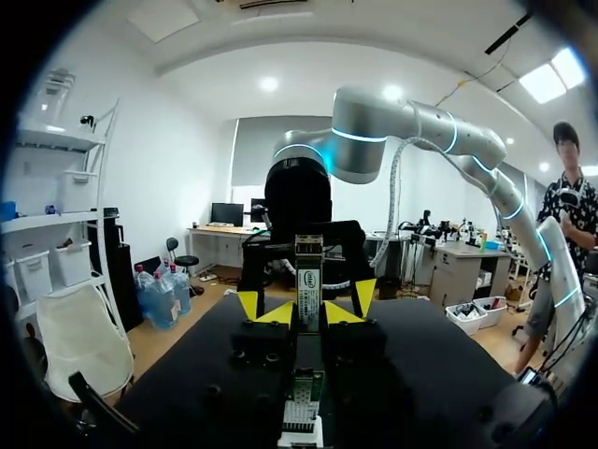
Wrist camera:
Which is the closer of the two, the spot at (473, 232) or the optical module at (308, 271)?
I'd say the optical module at (308, 271).

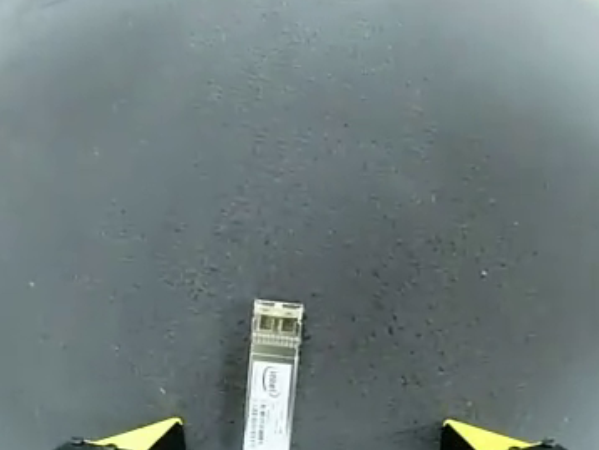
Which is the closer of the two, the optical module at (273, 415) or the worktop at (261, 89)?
I'd say the optical module.

